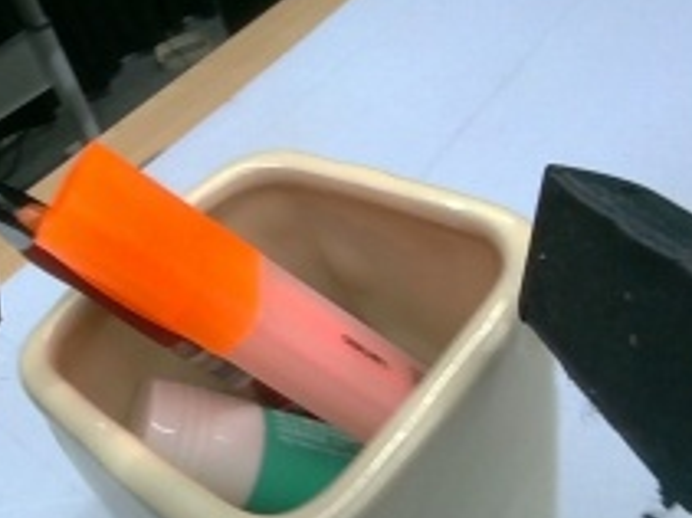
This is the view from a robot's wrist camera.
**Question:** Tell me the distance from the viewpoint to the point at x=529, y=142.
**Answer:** I'd say 33.7 cm.

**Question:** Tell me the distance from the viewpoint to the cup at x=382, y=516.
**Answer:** I'd say 9.9 cm.

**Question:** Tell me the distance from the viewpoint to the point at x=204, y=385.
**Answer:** I'd say 15.8 cm.

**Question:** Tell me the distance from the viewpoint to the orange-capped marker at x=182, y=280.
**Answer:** I'd say 12.2 cm.

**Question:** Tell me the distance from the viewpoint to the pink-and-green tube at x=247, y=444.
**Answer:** I'd say 14.6 cm.

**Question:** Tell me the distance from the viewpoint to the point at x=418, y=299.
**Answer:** I'd say 16.5 cm.

